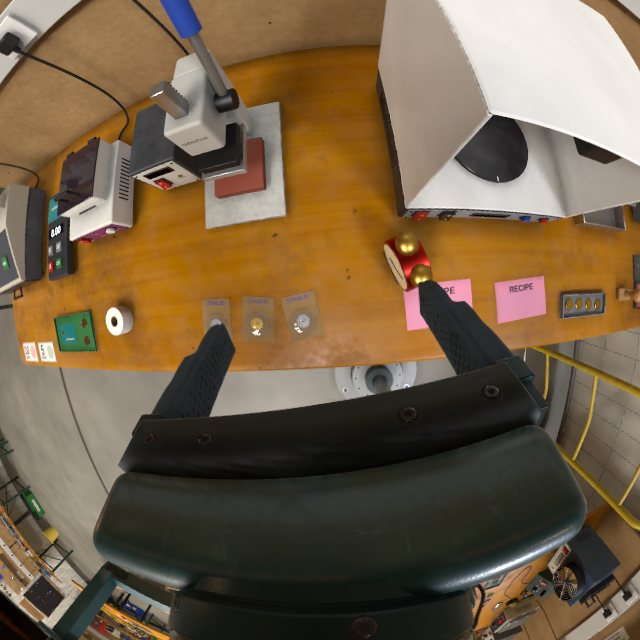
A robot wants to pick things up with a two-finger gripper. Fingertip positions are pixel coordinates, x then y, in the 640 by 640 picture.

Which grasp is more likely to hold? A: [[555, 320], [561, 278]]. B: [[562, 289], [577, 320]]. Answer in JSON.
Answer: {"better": "B", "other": "slips"}

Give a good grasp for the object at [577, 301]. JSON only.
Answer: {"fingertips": [[582, 320], [583, 288]]}

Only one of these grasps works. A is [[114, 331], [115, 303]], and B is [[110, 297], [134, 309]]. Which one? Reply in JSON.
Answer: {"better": "A", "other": "slips"}

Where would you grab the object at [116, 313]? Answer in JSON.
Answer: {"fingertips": [[119, 302], [125, 337]]}

